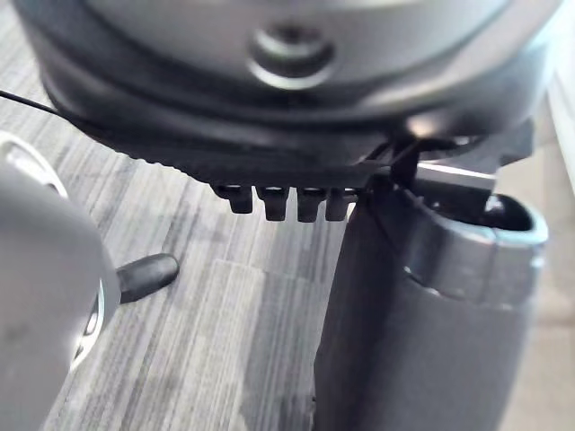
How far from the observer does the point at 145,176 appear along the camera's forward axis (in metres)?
0.58

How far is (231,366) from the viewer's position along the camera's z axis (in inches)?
21.67

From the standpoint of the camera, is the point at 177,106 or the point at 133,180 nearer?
the point at 177,106

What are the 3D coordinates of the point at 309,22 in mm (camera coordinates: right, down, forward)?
(1, -31, 41)

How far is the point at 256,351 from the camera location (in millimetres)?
572

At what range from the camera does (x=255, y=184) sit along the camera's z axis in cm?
8.2

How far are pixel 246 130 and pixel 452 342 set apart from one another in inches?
2.11

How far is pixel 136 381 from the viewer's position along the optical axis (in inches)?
19.56

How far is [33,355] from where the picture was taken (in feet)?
0.54

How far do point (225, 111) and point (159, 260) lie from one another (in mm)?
559

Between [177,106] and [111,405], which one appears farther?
[111,405]

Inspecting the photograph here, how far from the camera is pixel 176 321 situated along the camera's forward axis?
53.8 centimetres

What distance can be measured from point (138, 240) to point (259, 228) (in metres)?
0.25

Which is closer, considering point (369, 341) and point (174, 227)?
point (369, 341)

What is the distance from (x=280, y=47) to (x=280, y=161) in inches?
0.92

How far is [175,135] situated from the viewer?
5.7 cm

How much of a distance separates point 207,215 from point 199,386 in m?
0.35

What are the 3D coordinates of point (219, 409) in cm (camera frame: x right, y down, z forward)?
(-15.6, 34.9, 52.8)

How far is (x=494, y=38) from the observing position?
41mm

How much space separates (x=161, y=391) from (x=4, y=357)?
440 millimetres

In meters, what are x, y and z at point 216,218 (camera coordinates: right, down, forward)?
(-0.189, -0.028, 0.607)
